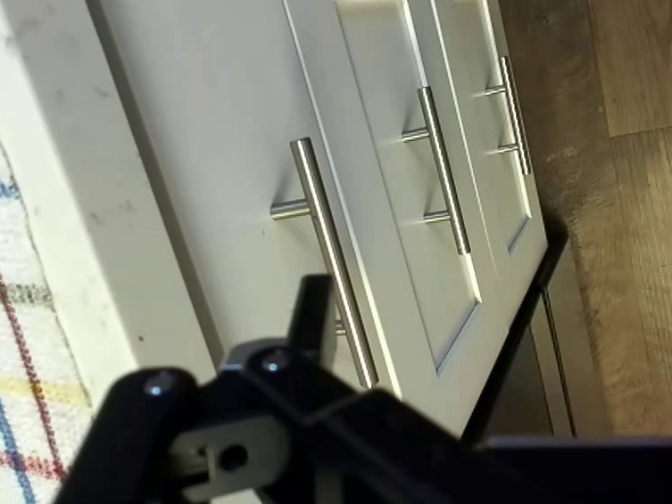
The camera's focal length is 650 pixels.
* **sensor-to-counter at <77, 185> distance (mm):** 257
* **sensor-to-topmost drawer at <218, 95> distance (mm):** 355
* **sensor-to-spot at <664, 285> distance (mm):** 1059
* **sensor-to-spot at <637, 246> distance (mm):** 1058
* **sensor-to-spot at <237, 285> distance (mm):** 350
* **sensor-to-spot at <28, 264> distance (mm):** 276
